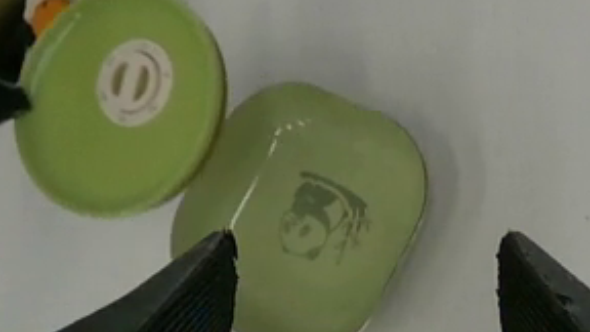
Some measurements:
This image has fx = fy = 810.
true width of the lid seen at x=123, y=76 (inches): 4
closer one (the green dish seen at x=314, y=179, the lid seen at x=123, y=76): lid
